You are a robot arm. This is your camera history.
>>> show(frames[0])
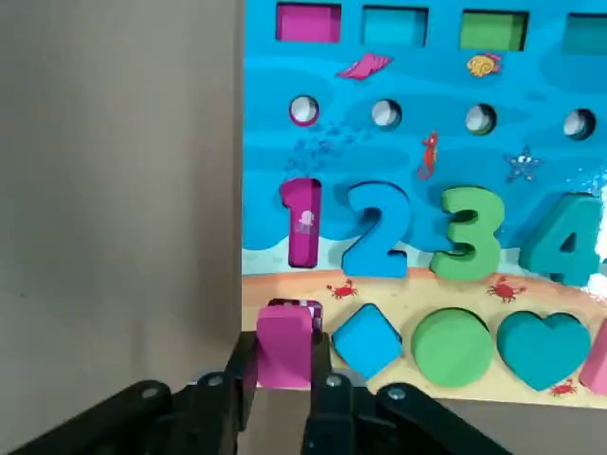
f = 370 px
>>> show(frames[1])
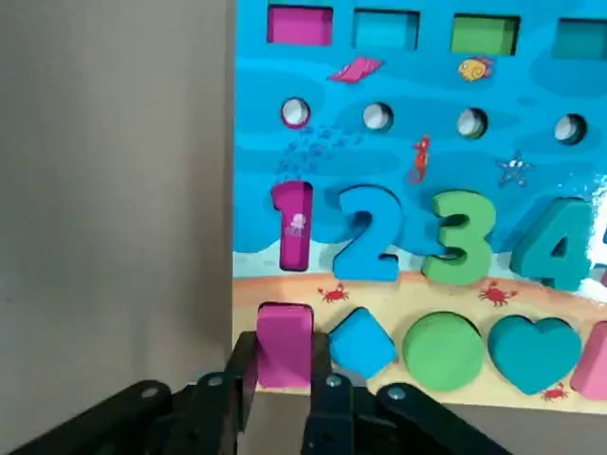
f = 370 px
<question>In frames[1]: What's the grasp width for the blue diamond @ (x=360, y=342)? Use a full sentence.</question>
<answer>In reality, the blue diamond @ (x=360, y=342) is 27 millimetres wide.</answer>
